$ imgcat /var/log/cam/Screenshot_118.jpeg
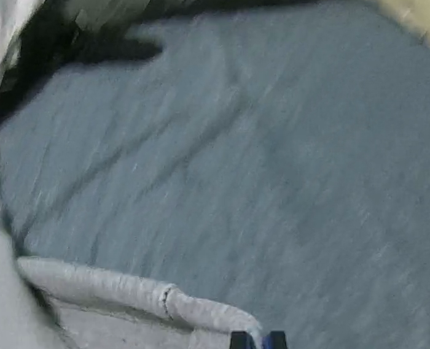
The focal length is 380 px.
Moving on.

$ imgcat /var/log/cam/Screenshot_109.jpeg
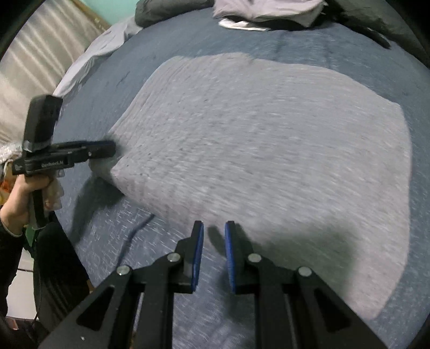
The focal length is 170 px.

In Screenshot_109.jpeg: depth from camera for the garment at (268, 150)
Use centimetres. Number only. 14.3
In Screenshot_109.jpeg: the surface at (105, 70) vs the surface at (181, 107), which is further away surface at (105, 70)
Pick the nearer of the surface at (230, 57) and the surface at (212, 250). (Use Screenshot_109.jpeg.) surface at (212, 250)
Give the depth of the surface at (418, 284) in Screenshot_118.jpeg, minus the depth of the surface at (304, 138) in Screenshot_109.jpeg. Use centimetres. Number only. 15.5
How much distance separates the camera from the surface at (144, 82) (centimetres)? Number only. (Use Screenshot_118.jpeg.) 65.2
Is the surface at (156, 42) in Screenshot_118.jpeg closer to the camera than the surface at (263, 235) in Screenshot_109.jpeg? No.
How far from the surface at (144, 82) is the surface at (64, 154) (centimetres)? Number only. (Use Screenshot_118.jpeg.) 20.9
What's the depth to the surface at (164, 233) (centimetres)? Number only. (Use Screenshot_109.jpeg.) 17.1
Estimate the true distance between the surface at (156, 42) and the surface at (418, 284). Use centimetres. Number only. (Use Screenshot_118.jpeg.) 66.3
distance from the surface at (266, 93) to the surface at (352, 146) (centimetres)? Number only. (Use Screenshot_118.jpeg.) 17.9
